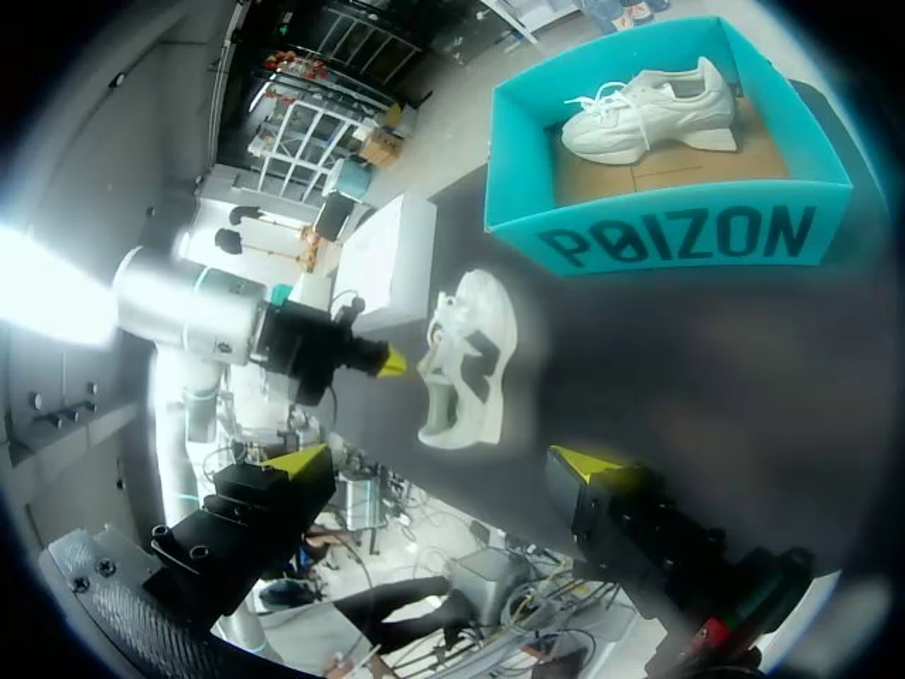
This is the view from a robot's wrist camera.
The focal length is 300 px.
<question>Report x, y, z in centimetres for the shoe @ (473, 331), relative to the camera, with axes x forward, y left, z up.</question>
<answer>(43.9, -4.3, 1.4)</answer>
